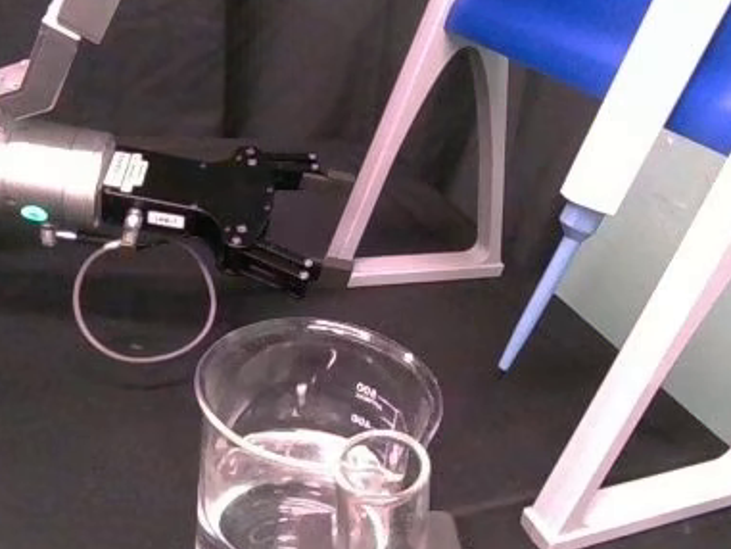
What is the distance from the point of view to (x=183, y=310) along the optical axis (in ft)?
1.763

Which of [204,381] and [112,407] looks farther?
[112,407]

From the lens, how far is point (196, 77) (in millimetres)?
848

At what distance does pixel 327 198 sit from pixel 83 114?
30.5 centimetres

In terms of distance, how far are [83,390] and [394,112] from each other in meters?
0.293

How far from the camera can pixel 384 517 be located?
0.412ft

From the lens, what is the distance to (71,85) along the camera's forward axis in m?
0.813

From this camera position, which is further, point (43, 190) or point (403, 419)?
point (43, 190)

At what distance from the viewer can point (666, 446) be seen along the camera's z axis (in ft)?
1.639

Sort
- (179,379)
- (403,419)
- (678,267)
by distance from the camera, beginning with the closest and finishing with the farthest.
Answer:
(403,419)
(678,267)
(179,379)

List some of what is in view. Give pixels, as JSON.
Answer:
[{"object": "beaker", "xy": [284, 444]}]

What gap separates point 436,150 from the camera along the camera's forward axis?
1007 mm

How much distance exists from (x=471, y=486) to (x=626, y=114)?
0.726ft

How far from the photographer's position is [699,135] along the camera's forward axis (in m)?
0.356

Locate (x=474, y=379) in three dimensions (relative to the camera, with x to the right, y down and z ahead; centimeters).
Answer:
(7.6, 7.3, 53.3)

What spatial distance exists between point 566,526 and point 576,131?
0.702m

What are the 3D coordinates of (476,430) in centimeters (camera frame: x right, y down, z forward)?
(7.0, 10.0, 48.4)

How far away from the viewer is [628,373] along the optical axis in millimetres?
358
